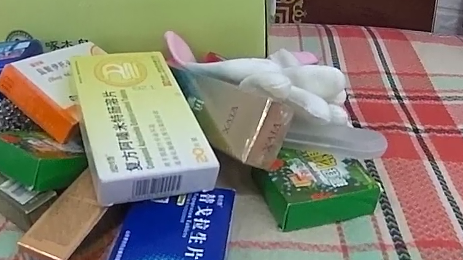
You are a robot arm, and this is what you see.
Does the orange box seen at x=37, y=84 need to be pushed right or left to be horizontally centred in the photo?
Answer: right
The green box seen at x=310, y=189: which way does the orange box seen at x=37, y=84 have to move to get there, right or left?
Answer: right
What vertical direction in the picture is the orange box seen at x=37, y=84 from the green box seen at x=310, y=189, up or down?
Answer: up
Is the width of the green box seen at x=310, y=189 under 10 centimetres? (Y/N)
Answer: Y
